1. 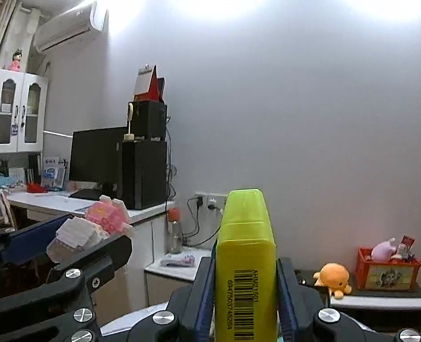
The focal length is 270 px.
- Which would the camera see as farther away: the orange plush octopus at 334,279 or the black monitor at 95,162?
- the black monitor
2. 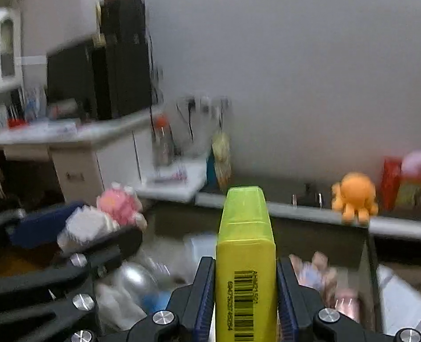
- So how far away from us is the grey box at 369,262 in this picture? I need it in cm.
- 23 centimetres
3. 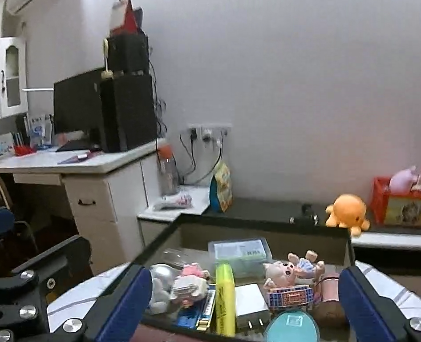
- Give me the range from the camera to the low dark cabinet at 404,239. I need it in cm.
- 87 centimetres
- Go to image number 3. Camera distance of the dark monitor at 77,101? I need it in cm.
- 150 centimetres
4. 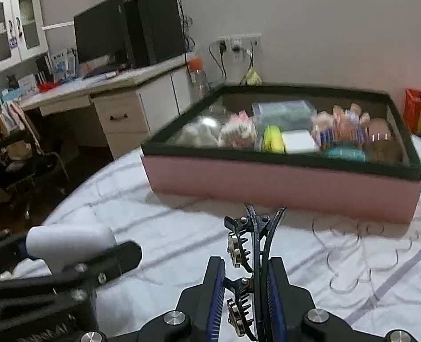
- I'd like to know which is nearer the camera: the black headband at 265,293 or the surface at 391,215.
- the black headband at 265,293
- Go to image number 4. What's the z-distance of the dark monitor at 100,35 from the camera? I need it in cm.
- 144 centimetres
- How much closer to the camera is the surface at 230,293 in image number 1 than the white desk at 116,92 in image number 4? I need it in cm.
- 102 centimetres
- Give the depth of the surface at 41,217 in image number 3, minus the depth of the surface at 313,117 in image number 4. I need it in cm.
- 176 centimetres
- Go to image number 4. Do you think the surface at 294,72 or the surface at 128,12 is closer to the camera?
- the surface at 128,12
